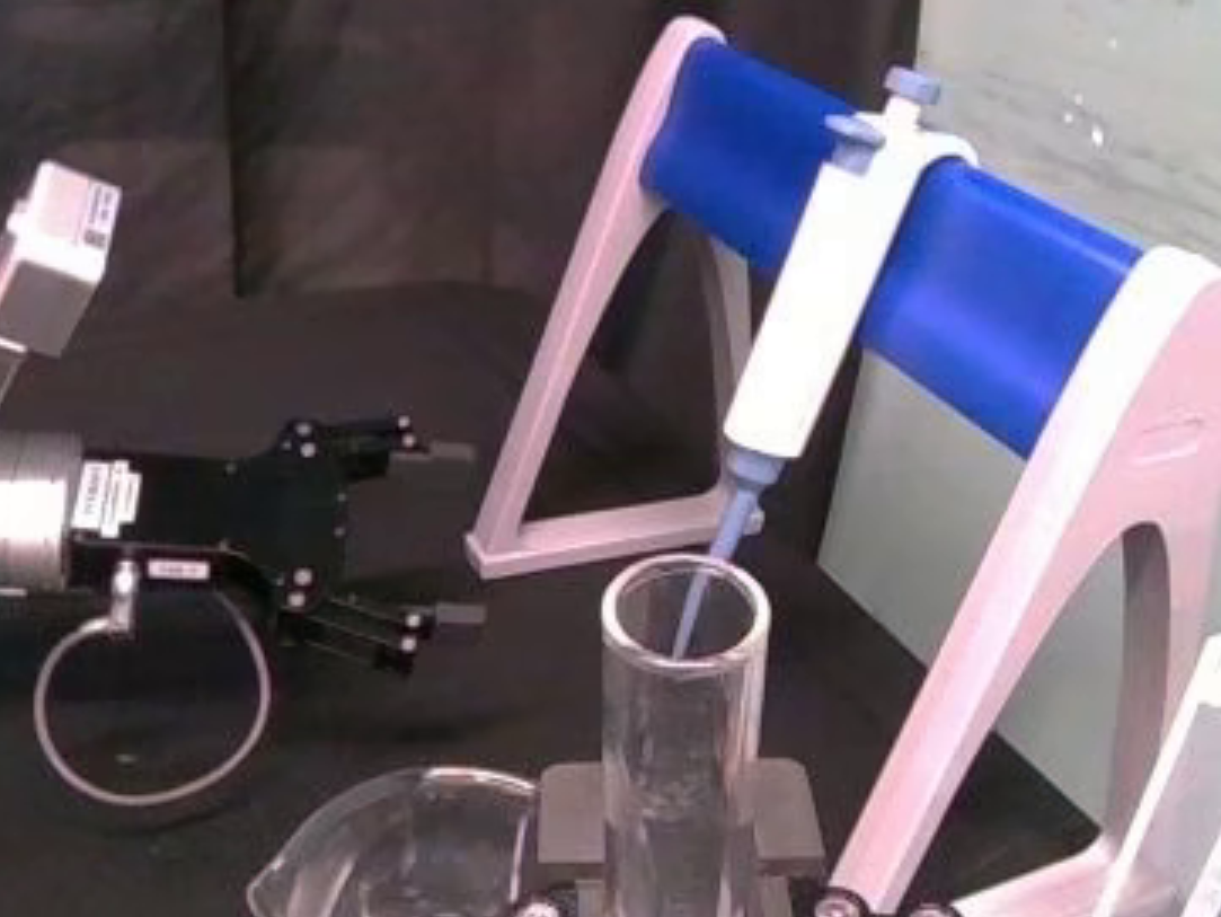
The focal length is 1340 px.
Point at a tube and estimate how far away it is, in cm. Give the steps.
Pixel: (684, 715)
Edges: (607, 815), (749, 815)
Size in pixels = 749 - 607 = 142 px
Real size ≈ 1.5 cm
Depth = focal length * real size / size in pixels = 1340 * 1.5 / 142 = 14.2 cm
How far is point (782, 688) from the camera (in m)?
0.616
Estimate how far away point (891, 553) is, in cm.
109.8
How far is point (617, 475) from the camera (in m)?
0.764
